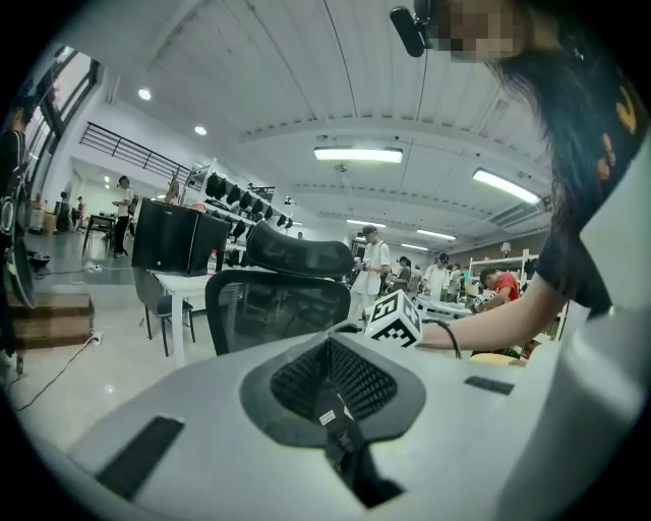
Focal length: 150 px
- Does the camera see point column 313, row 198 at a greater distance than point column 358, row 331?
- Yes.
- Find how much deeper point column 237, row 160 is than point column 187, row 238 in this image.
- About 4.6 ft.
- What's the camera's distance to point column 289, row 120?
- About 5.4 ft.
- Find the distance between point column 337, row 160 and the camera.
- About 7.9 ft.
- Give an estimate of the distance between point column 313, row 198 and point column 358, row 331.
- About 14.1 ft.
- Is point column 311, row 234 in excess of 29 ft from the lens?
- No.
